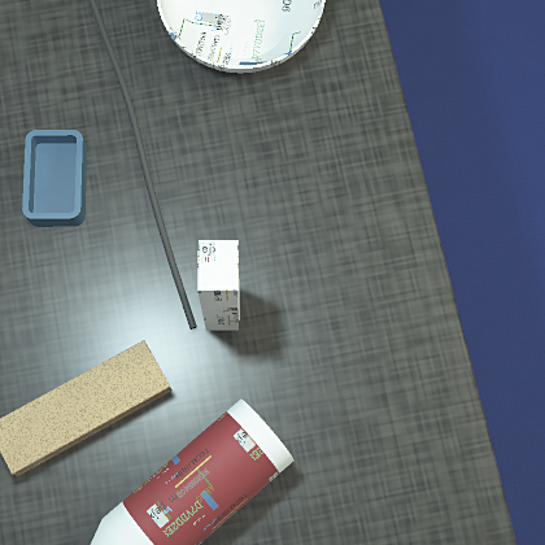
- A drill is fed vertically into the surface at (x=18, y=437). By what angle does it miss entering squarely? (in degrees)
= 0
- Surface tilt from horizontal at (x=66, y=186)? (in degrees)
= 0
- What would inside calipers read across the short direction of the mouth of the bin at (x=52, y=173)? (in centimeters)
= 3.8
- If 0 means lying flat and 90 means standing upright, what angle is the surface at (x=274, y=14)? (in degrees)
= 0
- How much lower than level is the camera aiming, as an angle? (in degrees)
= 75
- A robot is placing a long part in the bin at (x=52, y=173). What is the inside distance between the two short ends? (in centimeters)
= 6.9
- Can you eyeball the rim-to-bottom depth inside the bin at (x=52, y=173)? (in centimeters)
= 1.8
